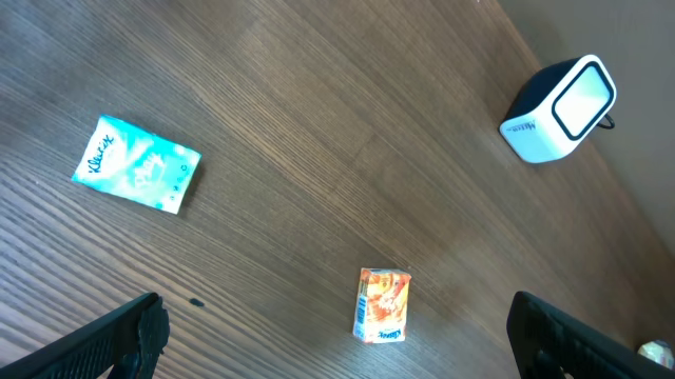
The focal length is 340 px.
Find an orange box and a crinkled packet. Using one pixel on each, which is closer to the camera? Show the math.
Orange box: pixel (383, 283), depth: about 35.6 cm
Crinkled packet: pixel (137, 166), depth: about 25.0 cm
Depths: 25.0 < 35.6
Closer to the camera: crinkled packet
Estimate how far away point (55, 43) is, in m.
0.254
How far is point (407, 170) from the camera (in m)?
0.401
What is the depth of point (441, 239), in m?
0.425
